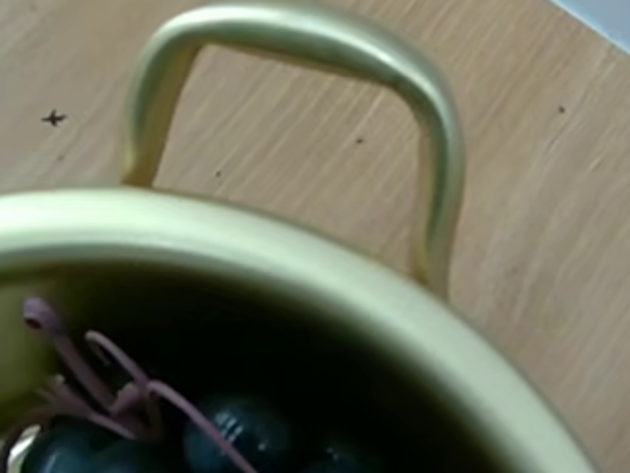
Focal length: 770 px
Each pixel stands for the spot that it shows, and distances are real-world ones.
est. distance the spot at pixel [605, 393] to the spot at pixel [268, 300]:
4 inches
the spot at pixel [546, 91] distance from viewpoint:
8 inches
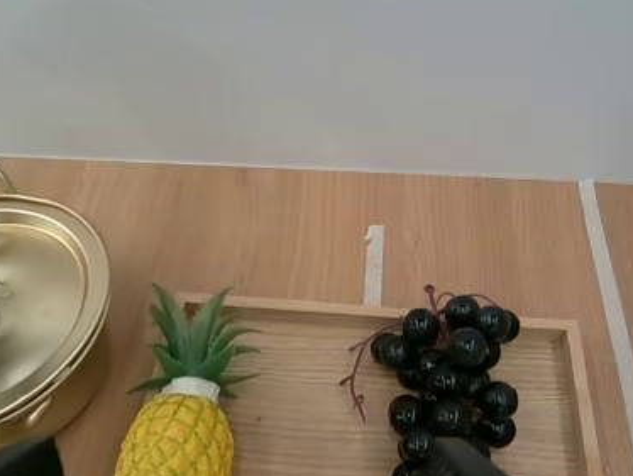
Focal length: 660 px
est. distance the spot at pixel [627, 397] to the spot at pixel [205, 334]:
10 inches
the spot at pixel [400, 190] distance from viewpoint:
21 inches
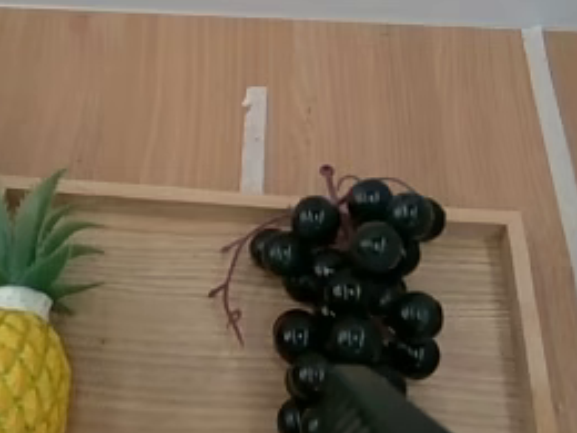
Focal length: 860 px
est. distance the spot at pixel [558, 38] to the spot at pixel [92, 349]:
13 inches
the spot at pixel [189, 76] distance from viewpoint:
20 inches
